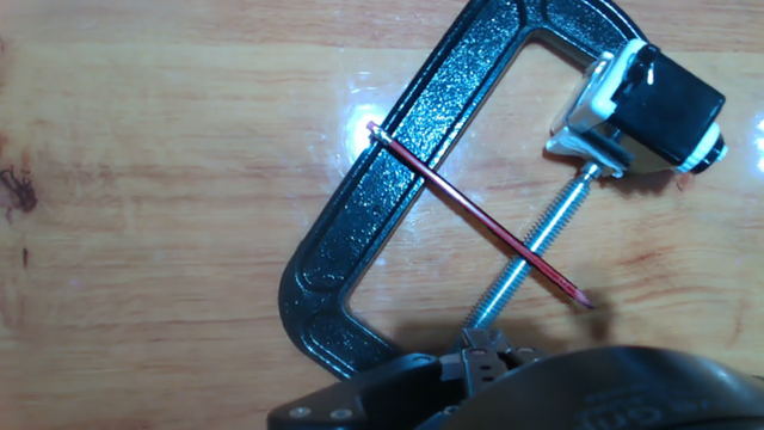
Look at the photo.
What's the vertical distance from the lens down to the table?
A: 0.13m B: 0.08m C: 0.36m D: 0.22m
C
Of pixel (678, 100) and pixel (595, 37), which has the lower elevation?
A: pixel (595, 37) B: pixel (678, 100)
A
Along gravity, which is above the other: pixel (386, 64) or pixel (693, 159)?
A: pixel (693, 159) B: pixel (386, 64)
A
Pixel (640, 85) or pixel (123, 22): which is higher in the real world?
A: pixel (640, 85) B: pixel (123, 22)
A
